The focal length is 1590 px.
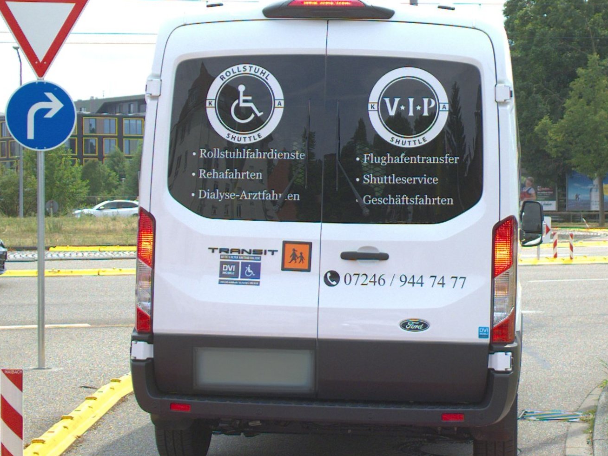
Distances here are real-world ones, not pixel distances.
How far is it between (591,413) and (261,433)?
3.61 meters

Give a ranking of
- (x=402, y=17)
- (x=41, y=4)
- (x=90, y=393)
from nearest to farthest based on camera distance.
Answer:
(x=402, y=17) < (x=90, y=393) < (x=41, y=4)

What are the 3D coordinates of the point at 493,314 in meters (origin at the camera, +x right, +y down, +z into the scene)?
(0.91, 0.41, 7.65)

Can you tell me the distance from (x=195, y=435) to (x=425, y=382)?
1.39 metres

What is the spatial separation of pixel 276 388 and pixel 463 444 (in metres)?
1.44

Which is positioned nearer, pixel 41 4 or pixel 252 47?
pixel 252 47

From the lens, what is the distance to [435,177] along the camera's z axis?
7.68 metres

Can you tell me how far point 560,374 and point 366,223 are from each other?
6.47 m

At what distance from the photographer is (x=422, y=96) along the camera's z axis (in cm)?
777

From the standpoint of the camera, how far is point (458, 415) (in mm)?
7656

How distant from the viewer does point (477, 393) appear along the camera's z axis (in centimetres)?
769

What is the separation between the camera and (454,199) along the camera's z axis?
7.79m

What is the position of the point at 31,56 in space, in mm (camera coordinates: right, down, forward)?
(-2710, -1700, 15961)

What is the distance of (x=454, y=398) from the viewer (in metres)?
7.63

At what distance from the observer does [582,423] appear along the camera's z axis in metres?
11.2

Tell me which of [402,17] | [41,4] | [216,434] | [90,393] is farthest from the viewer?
[41,4]

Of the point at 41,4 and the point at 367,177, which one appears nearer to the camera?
the point at 367,177

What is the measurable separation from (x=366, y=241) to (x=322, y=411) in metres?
0.86

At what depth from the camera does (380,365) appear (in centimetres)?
761

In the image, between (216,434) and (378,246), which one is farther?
(216,434)

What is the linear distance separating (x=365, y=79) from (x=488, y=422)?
5.76ft

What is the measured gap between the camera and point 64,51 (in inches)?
536

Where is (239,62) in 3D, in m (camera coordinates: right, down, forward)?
(-0.32, -0.81, 7.84)
